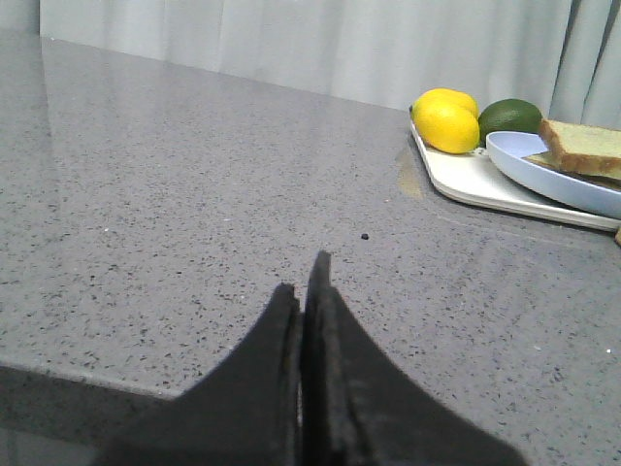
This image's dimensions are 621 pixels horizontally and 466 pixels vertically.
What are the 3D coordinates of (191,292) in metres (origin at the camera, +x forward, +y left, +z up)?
(0.248, 0.062, -0.042)

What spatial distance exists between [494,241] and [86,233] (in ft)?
0.948

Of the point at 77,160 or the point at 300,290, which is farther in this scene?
the point at 77,160

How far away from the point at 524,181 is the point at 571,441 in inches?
11.73

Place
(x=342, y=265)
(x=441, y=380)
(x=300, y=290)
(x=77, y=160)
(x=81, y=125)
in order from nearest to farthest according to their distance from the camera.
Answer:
(x=441, y=380), (x=300, y=290), (x=342, y=265), (x=77, y=160), (x=81, y=125)

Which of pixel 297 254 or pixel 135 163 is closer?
pixel 297 254

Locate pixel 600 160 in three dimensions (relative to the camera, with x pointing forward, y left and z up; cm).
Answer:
(44.0, -26.5, 4.7)

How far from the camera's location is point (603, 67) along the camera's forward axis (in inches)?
28.03

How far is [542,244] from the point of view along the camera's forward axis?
383 mm

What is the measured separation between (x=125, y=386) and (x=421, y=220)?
0.848 feet

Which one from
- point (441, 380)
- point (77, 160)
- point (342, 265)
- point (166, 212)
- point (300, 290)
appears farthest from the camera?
point (77, 160)

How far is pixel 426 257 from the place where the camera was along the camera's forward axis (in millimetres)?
326

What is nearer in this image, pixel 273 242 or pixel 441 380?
pixel 441 380

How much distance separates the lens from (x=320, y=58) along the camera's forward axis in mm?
754

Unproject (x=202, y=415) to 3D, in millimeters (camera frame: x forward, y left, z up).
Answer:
(62, 14, -26)

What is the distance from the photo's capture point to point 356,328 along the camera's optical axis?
0.311 feet

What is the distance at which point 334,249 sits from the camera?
0.315 meters

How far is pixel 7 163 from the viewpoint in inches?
13.72

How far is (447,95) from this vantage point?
1.958 ft

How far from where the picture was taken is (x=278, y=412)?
2.50 inches

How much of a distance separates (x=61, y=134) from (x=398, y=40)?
1.683 ft

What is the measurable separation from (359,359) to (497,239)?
1.063 ft

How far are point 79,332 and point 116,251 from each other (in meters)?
0.068
